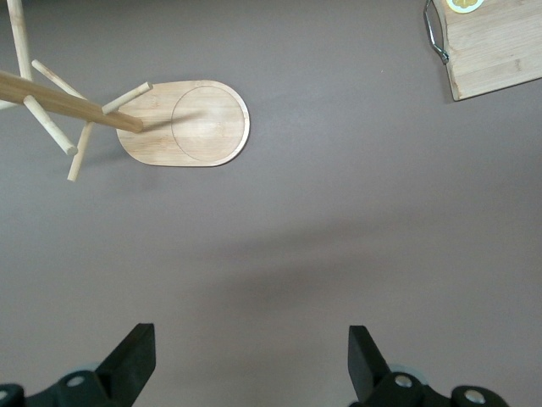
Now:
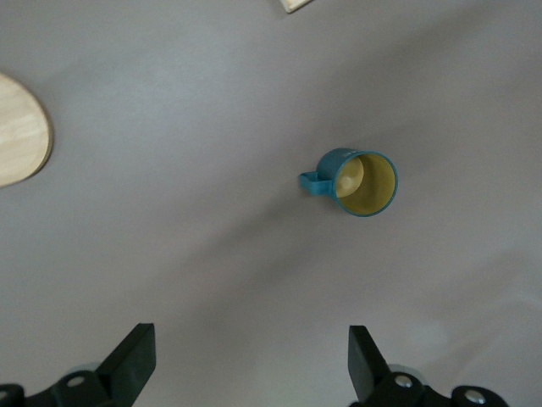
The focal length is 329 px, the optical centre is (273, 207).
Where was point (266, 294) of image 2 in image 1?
[359, 322]
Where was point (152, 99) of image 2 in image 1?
[327, 135]
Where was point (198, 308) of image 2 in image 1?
[299, 313]
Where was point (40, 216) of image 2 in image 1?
[211, 197]
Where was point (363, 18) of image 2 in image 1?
[515, 119]
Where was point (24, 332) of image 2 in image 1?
[160, 283]
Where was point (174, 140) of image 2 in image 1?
[332, 170]
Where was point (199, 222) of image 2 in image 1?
[327, 241]
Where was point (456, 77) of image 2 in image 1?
out of view
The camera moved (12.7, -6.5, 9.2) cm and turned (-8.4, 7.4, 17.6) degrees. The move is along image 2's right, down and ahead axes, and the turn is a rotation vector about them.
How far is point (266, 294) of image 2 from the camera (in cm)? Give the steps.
In image 1: (359, 322)
Lens distortion: small
Without the rotation = (359, 322) rotated by (8.4, -7.4, -17.6) degrees = (335, 246)
Disparity in x = 335 - 266 = 69 px
Pixels from centre = 335 - 273 = 62 px
Depth = (focal length × move right - pixels from centre × move ahead) / disparity = (329 × 12.7 - 62 × 9.2) / 69 = (4178.3 - 570.4) / 69 = 3607.9 / 69 = 52.3 cm
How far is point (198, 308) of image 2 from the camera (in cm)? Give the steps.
In image 1: (299, 313)
Lens distortion: small
Without the rotation = (299, 313) rotated by (8.4, -7.4, -17.6) degrees = (279, 256)
Disparity in x = 279 - 198 = 81 px
Pixels from centre = 279 - 273 = 6 px
Depth = (focal length × move right - pixels from centre × move ahead) / disparity = (329 × 12.7 - 6 × 9.2) / 81 = (4178.3 - 55.2) / 81 = 4123.1 / 81 = 50.9 cm
